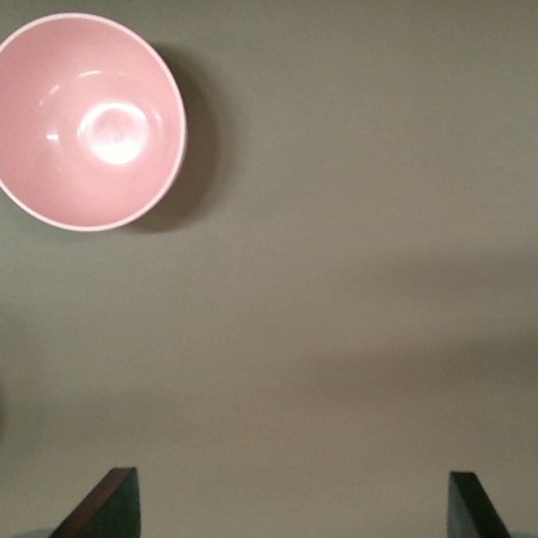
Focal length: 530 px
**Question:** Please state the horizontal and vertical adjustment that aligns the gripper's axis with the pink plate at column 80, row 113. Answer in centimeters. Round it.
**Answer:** The gripper should go 17 cm left and 16 cm up.

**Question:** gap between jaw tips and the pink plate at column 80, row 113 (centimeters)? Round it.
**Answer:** I estimate 33 cm.

